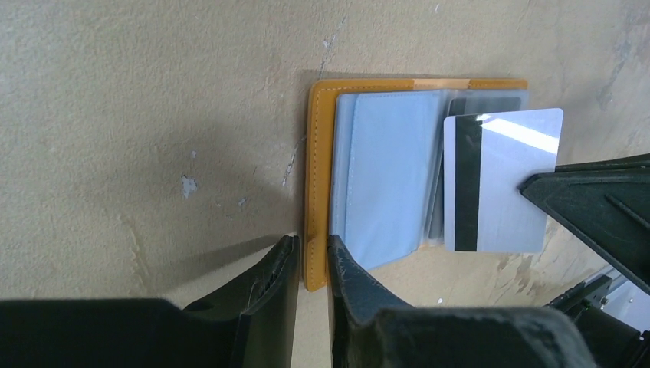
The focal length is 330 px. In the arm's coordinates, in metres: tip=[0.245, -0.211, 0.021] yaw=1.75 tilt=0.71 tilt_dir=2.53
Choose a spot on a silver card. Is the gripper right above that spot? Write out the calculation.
Silver card: pixel (499, 185)
Where the gripper would land: (304, 235)
Gap right in the image ≈ 0.102 m
Gap up in the image ≈ 0.015 m
Image right, in the arm's axes = (cos(yaw), sin(yaw)) = (cos(1.75), sin(1.75)) = (-0.178, 0.984)
Image up, in the arm's axes = (-sin(yaw), cos(yaw)) = (-0.984, -0.178)
Move = gap right · image right + gap up · image up = 0.102 · (-0.178, 0.984) + 0.015 · (-0.984, -0.178) = (-0.033, 0.098) m
Target = tip + move = (0.245, -0.211) + (-0.033, 0.098) = (0.212, -0.113) m
Distance to move = √((-0.033)² + 0.098²) = 0.103 m
Lined up (within 0.02 m)? 0.103 ≥ 0.02, so no
